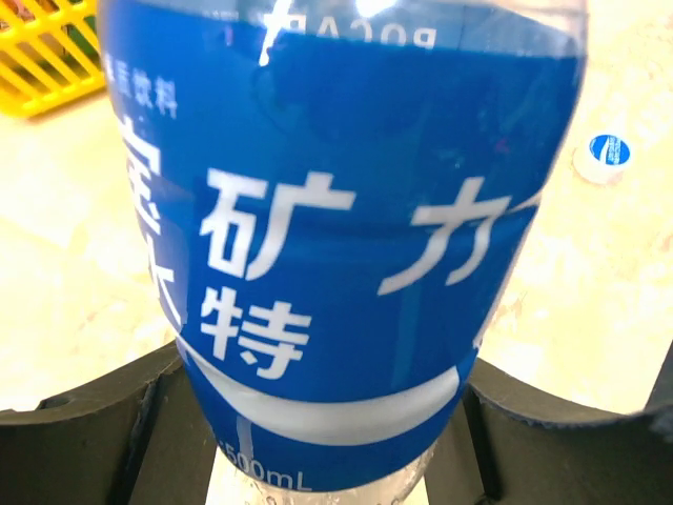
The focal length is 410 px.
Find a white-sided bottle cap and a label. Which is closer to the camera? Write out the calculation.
White-sided bottle cap: at (602, 160), depth ≈ 25.0 cm
Label: at (334, 189), depth ≈ 4.8 cm
Comparison: 4.8 < 25.0
Closer: label
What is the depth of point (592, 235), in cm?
24.7
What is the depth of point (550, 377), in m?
0.219
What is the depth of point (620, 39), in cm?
30.3
